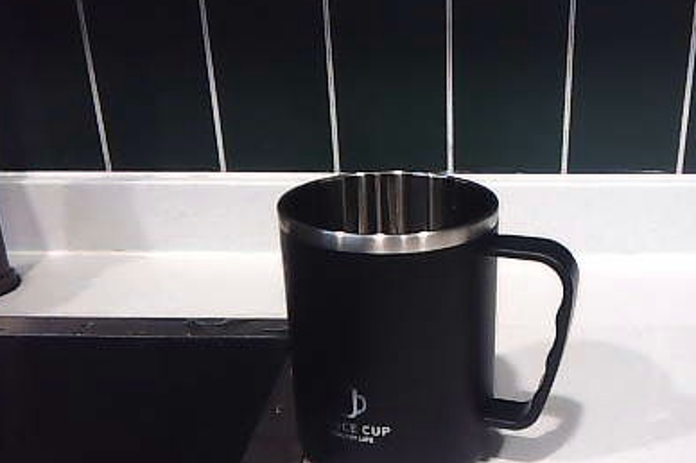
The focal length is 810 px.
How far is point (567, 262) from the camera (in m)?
0.293
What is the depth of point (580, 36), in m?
0.516
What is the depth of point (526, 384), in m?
0.403
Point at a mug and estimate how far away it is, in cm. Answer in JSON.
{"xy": [391, 334], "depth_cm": 29.2}
